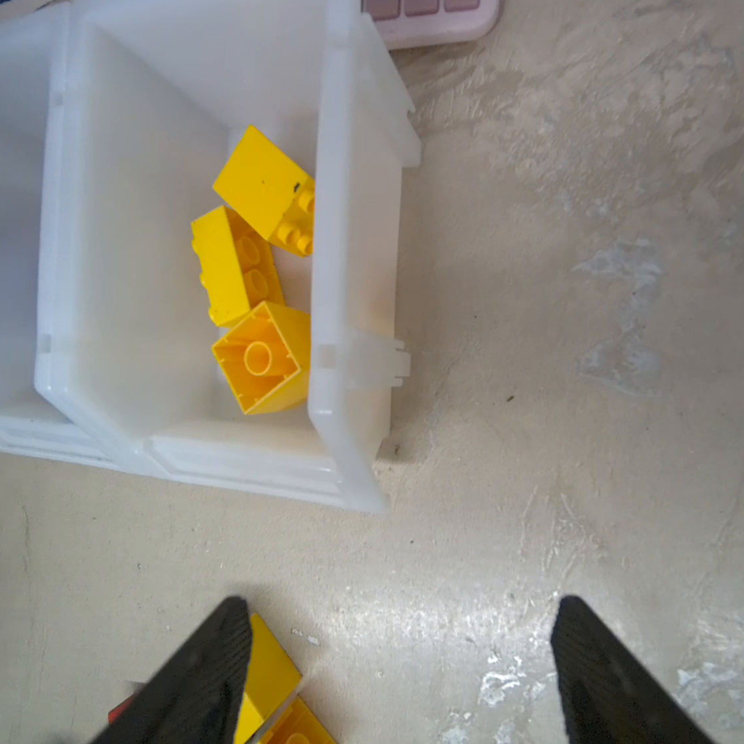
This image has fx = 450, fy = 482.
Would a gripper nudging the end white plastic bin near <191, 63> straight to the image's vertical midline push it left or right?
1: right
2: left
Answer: 1
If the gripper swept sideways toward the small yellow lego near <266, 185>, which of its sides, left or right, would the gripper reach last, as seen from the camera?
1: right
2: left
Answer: 2
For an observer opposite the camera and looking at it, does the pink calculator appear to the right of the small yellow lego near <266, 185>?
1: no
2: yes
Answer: 1
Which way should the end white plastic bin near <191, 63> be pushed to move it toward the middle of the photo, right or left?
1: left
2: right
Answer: 2
